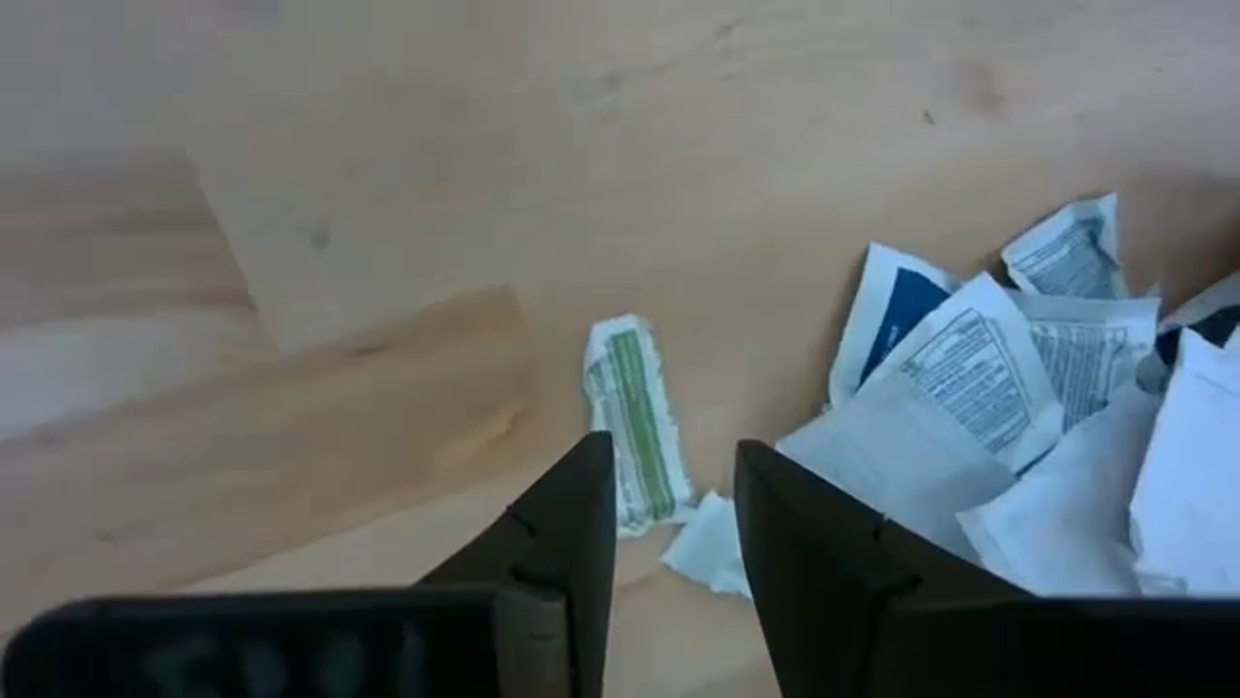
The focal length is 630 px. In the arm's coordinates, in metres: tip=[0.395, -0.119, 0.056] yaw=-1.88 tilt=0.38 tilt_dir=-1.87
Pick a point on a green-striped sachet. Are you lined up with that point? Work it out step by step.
Green-striped sachet: pixel (636, 421)
Going straight down, the gripper lands at: (603, 380)
Gap right in the image ≈ 0.008 m
Gap up in the image ≈ -0.012 m
Image right, in the arm's axes = (cos(yaw), sin(yaw)) = (cos(-1.88), sin(-1.88)) = (-0.304, -0.953)
Image up, in the arm's axes = (-sin(yaw), cos(yaw)) = (0.953, -0.304)
Move = gap right × image right + gap up × image up = 0.008 × (-0.304, -0.953) + (-0.012) × (0.953, -0.304) = (-0.014, -0.004) m
Goal = tip + move = (0.395, -0.119) + (-0.014, -0.004) = (0.381, -0.123) m
Distance to move = √((-0.014)² + (-0.004)²) = 0.015 m
Lined up (within 0.02 m)? 0.015 < 0.02, so yes
